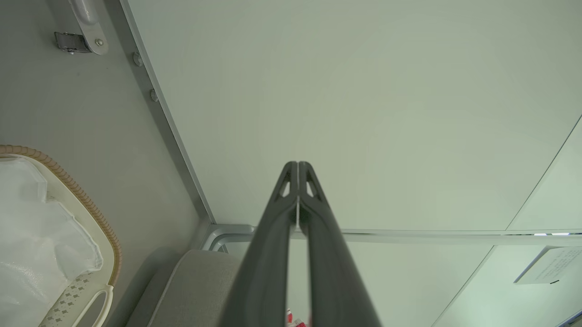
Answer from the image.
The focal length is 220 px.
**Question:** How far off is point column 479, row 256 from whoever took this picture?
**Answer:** 87.3 centimeters

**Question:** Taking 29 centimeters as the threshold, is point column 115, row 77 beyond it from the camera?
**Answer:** Yep

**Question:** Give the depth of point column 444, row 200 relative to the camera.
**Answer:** 73.3 centimeters

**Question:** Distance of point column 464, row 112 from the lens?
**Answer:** 55.3 centimeters

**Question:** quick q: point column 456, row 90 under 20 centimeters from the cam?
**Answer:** Nope

